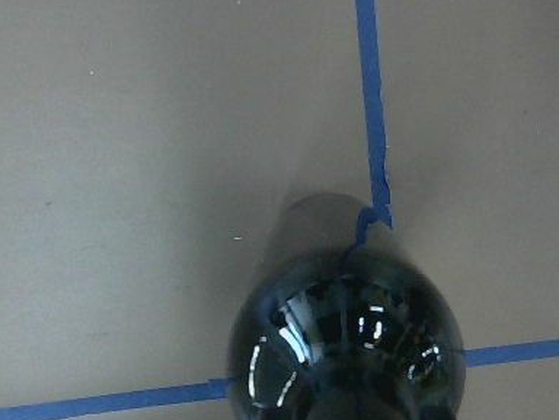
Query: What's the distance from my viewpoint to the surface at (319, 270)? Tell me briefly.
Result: 19.8 cm from the camera.
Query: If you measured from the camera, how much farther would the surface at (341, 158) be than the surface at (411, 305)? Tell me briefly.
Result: Around 16.5 cm deeper.
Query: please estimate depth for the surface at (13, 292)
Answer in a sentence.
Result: The surface at (13, 292) sits about 36.4 cm away.
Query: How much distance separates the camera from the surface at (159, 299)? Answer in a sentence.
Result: I'd say 36.6 cm.
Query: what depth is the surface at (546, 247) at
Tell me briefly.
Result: Maybe 36.4 cm.
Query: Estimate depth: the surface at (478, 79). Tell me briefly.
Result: About 35.0 cm.
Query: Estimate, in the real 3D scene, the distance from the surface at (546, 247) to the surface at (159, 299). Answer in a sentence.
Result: The distance is about 21.3 cm.
